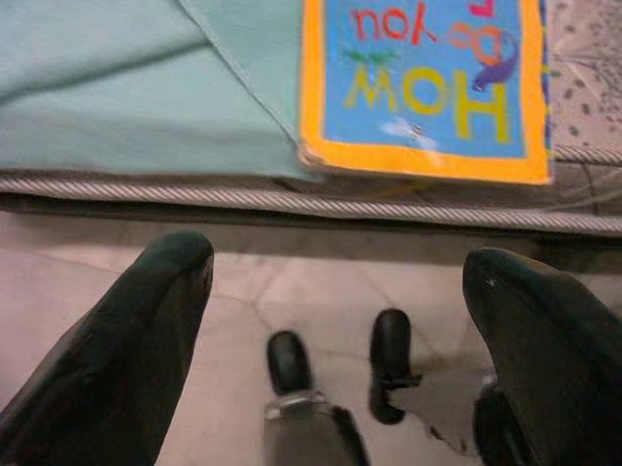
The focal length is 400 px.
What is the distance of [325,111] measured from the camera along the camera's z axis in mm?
224

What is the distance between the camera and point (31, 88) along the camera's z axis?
0.209 meters

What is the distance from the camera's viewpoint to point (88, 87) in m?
0.215

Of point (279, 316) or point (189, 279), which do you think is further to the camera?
point (279, 316)

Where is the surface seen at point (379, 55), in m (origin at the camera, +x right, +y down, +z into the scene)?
(0.037, -0.104, 0.227)

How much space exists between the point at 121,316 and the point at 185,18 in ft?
0.686

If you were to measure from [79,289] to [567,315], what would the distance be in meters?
0.677

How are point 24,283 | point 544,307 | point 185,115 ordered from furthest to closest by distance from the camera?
1. point 24,283
2. point 185,115
3. point 544,307

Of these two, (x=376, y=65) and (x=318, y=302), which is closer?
(x=376, y=65)

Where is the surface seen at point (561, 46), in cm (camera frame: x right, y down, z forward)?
(15.2, -11.8, 24.3)

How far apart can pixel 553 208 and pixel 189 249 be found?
0.976ft

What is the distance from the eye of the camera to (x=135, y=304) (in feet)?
0.215

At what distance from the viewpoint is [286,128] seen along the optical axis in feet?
0.735

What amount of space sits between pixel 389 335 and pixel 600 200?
0.411 m

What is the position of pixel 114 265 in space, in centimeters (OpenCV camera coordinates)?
(-31.8, 4.6, 62.1)

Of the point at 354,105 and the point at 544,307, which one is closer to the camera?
the point at 544,307

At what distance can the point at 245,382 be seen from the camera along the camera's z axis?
649 mm

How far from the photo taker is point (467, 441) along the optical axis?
1.169 feet

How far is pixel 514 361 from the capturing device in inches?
3.17

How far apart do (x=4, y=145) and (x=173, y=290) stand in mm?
218

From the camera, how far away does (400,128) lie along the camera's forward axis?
0.228 m

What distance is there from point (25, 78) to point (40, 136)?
30 mm

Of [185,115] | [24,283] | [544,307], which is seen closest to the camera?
[544,307]
